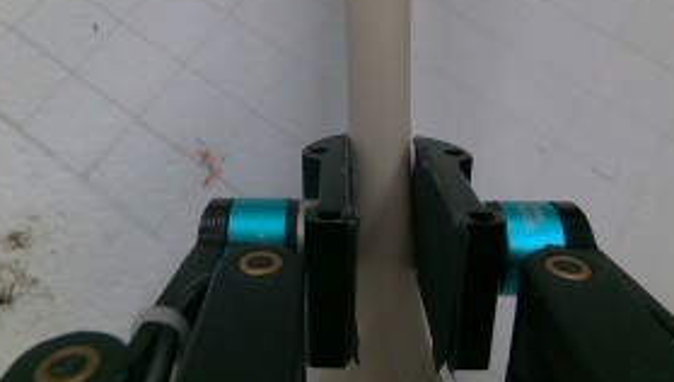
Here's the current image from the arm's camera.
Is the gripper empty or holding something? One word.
Holding
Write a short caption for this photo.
A black robotic gripper with bright blue joints holds a pale, long object above a light surface.
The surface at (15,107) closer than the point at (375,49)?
nope
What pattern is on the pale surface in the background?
It has thin, faint lines crossing it in a grid.
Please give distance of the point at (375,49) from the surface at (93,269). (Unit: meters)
0.086m
